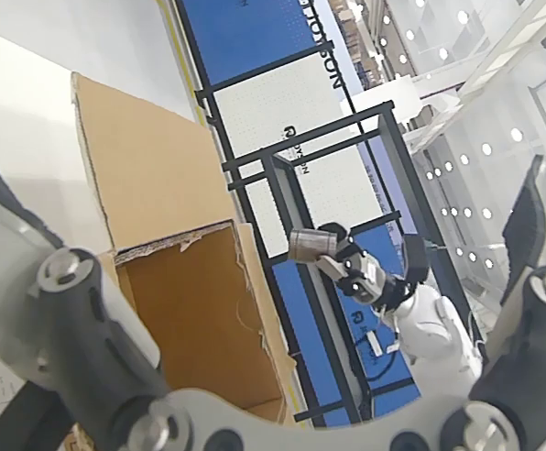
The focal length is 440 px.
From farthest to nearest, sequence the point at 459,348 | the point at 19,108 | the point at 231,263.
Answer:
1. the point at 459,348
2. the point at 231,263
3. the point at 19,108

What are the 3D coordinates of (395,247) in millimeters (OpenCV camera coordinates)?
(899, 169, 3247)

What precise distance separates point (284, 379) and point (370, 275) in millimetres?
193

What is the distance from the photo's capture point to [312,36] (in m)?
3.306

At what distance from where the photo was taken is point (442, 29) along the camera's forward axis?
5.036m

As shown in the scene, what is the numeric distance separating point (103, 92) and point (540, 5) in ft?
17.407

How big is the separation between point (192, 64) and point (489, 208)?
4380 millimetres

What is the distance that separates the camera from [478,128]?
5.679 metres

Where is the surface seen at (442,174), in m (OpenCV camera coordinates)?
(2.363, -0.685, 5.947)

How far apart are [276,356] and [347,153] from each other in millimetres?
2853

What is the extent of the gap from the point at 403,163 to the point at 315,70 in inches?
97.67

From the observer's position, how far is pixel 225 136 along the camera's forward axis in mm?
3483

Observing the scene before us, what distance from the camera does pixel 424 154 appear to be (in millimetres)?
5958

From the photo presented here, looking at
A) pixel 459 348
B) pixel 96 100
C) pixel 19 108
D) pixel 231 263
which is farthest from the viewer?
pixel 459 348

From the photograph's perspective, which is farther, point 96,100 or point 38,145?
point 38,145

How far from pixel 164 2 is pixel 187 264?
11.429 feet

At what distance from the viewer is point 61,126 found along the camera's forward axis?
21.89 inches

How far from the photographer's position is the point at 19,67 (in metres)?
0.504

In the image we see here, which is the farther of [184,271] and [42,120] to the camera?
[184,271]

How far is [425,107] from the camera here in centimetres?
548.4

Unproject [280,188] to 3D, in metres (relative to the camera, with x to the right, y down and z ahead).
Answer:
(0.020, -0.097, 1.161)

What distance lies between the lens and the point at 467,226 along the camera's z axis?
5.861 metres

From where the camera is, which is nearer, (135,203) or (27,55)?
(135,203)
